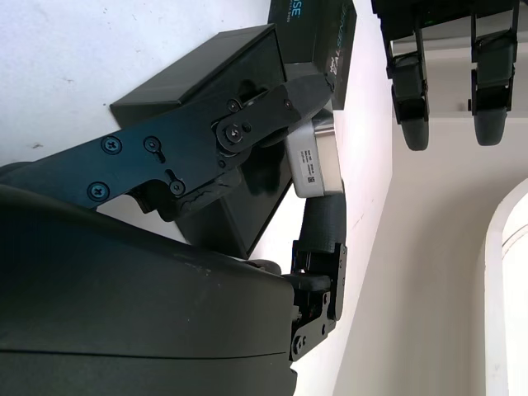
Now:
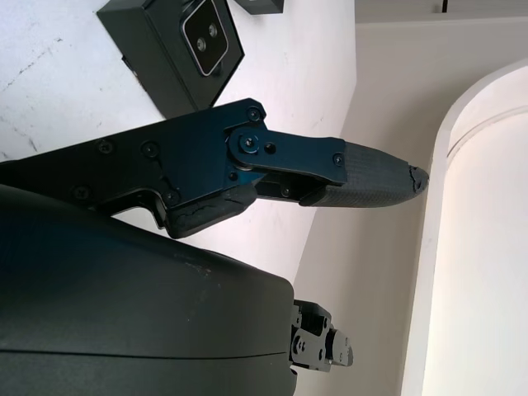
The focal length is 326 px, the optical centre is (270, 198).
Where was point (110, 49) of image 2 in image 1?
hidden
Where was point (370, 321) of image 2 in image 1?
out of view
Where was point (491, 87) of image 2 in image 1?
out of view
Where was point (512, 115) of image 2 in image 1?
out of view
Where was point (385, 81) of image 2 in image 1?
[419, 172]
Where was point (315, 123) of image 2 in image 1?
[356, 219]
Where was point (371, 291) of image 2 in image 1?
out of view
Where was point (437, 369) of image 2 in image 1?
out of view
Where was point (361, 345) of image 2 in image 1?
out of view
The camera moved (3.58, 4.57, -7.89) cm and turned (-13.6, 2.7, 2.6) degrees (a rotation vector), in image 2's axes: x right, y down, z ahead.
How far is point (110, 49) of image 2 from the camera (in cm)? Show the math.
In image 1: hidden, so can't triangulate
Depth ≈ 20.7 cm
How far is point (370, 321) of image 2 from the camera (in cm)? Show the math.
In image 1: out of view, so can't triangulate
Depth ≈ 75.7 cm
